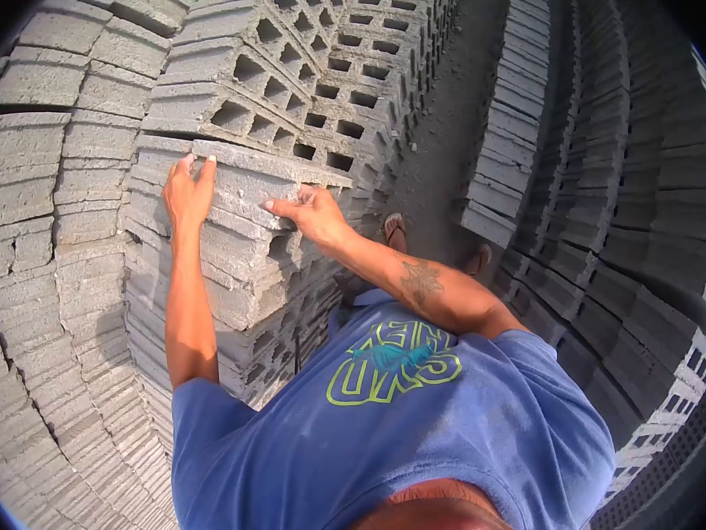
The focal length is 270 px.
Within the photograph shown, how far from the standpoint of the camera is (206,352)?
329 millimetres

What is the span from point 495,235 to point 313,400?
850 mm

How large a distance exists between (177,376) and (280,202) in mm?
283

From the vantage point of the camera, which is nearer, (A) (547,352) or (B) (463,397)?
(B) (463,397)

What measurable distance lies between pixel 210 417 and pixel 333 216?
0.290 m

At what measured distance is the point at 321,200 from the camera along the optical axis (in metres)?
0.363

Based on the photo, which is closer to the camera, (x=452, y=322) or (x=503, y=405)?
(x=503, y=405)

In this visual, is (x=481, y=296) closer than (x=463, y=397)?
No

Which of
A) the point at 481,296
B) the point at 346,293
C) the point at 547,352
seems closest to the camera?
the point at 547,352

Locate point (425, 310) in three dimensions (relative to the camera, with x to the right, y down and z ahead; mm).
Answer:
(97, 60, 349)

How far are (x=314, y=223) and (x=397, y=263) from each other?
0.388 feet

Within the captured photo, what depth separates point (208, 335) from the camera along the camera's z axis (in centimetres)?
33.9

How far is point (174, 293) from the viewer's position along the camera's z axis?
31.4 cm

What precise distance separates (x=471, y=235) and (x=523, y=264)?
337 millimetres

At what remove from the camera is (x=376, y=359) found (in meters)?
0.264

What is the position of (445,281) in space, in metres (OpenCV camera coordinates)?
(0.118, 0.020, 0.331)

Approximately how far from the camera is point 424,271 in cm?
33.9

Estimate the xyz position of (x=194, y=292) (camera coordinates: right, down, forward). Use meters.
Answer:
(-0.219, 0.035, 0.329)

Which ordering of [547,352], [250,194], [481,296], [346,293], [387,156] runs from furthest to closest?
[387,156], [346,293], [250,194], [481,296], [547,352]

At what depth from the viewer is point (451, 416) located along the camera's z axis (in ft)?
0.501

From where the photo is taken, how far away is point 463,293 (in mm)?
318

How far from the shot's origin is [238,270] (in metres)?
0.393

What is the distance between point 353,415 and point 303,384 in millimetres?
70
